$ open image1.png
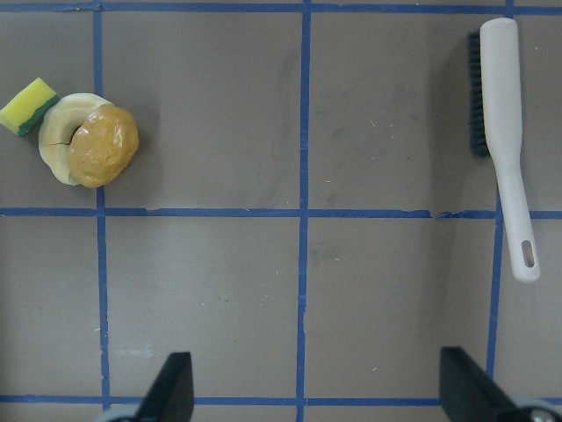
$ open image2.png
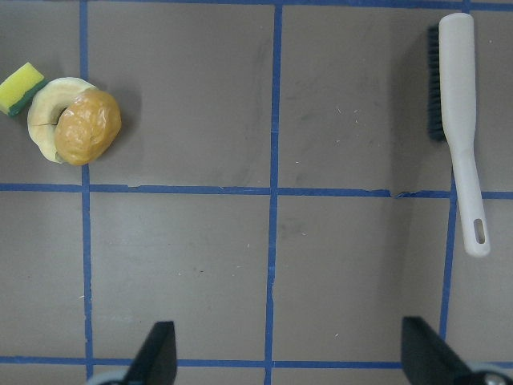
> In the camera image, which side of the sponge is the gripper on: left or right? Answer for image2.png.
right
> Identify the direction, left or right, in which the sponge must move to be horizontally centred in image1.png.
right
